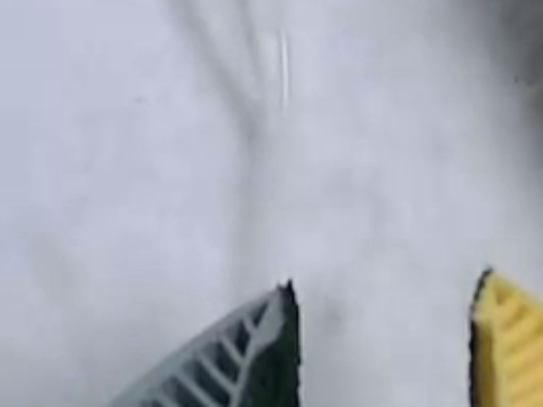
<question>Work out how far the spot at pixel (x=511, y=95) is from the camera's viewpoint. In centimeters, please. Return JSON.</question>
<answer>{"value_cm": 17.9}</answer>
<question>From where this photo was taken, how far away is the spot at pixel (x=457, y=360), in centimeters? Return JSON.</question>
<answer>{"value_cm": 16.8}</answer>
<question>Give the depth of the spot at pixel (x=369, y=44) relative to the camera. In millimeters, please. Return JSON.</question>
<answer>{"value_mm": 189}</answer>
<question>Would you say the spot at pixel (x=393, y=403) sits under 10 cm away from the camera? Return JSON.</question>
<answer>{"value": false}</answer>
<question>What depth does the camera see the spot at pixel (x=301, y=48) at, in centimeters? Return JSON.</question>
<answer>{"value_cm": 19.1}</answer>
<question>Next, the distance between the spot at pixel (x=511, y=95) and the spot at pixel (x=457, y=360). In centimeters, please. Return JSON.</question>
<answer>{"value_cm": 5.2}</answer>
